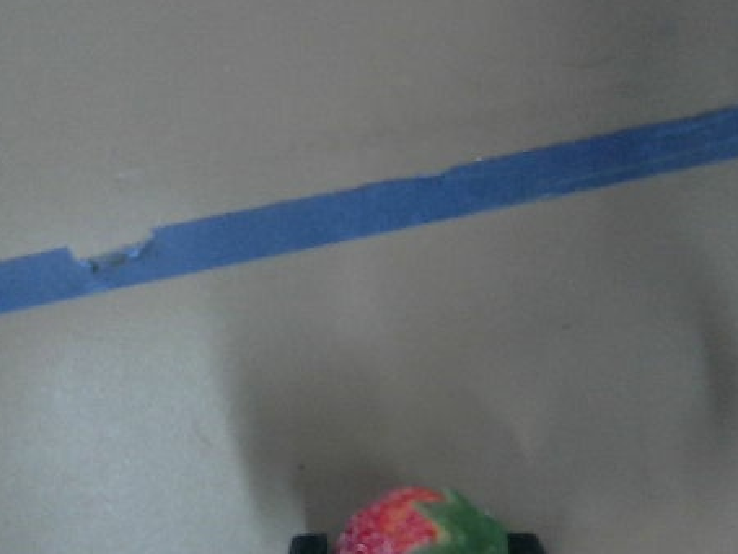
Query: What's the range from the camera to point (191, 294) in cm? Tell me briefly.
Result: 14.8 centimetres or so.
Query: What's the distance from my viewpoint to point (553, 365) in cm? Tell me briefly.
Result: Around 15.5 centimetres.
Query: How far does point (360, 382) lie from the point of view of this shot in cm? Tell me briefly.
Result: Approximately 15.2 centimetres.
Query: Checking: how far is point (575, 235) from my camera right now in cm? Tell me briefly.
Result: Roughly 15.2 centimetres from the viewpoint.
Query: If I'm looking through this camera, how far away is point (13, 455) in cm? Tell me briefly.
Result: Maybe 15.0 centimetres.
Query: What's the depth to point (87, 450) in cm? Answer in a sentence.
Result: It's about 15.0 centimetres away.
